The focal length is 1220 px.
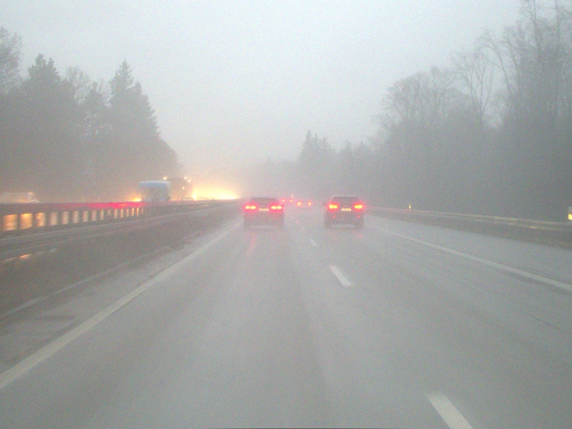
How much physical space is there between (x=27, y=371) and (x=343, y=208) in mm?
49490

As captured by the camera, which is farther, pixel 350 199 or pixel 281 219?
pixel 350 199

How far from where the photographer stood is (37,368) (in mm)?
10715

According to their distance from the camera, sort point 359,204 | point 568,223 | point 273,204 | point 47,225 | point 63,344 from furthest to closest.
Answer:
point 359,204 > point 273,204 > point 568,223 > point 47,225 > point 63,344

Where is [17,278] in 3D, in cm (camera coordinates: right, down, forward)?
(-434, 103, 1985)

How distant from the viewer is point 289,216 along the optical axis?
55575 mm

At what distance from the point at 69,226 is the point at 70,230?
0.31 feet

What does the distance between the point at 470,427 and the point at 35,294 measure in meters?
9.47

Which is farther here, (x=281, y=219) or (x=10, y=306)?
(x=281, y=219)

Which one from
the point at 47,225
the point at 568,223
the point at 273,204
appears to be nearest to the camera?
the point at 47,225

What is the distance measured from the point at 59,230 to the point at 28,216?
110 inches

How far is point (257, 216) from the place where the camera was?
55614 mm

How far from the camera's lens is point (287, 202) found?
2190 inches

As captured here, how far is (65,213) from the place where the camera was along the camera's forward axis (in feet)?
82.2

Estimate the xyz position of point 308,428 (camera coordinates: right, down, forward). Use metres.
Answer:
(0.15, 1.40, 8.07)

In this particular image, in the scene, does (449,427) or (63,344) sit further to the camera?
(63,344)

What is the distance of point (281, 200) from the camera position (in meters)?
55.4

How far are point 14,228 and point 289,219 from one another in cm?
3598

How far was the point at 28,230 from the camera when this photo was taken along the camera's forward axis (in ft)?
70.1

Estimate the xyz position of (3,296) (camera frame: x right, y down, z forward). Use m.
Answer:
(-3.65, 1.05, 15.82)

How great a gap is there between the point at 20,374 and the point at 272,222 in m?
45.3

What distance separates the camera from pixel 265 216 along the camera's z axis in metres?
55.6

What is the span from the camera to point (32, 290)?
1706 cm
